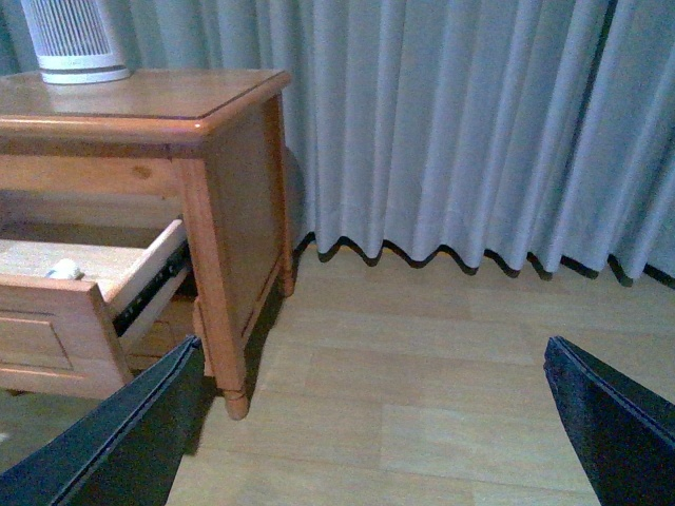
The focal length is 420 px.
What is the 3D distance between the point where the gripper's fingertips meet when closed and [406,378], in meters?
0.732

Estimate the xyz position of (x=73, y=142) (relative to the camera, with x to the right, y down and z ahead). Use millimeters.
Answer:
(-293, -128, 462)

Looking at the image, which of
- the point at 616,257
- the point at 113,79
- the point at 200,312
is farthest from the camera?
the point at 616,257

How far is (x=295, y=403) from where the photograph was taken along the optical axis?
2.427ft

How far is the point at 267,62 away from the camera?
0.884 metres

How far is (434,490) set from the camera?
607mm

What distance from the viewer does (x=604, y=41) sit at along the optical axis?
0.795 metres

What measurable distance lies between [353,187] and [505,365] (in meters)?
0.520

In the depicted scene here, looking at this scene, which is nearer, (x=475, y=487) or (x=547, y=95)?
(x=475, y=487)

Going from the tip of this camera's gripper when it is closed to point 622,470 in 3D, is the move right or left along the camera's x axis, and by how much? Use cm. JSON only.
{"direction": "right", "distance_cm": 4.5}

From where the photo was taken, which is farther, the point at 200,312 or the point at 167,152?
the point at 200,312

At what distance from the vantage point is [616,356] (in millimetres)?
849

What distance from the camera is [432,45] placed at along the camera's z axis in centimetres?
85.0

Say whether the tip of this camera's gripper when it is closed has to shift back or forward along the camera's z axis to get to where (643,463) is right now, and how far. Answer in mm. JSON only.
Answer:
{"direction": "back", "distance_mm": 28}

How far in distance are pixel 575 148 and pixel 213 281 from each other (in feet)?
2.677

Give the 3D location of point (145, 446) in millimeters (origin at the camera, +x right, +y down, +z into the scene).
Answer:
(-35, 34, 76)

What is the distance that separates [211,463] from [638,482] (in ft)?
2.220

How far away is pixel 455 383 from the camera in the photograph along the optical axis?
2.569ft

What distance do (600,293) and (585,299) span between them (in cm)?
5.6

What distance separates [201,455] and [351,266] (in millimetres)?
606

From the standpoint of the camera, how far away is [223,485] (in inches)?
24.09

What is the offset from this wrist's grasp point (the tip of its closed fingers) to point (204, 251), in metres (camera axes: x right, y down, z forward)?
(-0.173, -0.031, 0.418)

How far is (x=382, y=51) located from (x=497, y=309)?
0.621 metres

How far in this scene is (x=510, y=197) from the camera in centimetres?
101.0

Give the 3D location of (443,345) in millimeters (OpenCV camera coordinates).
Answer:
(220, 182, 874)

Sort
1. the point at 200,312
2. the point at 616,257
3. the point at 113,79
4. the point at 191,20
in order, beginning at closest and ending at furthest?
1. the point at 200,312
2. the point at 113,79
3. the point at 191,20
4. the point at 616,257

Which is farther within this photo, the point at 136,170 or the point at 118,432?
the point at 136,170
